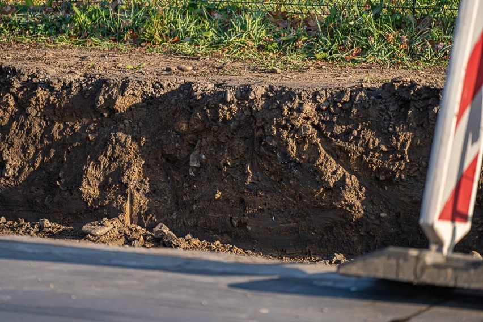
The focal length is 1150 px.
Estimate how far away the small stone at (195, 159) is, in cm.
1139.8
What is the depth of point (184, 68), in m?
13.12
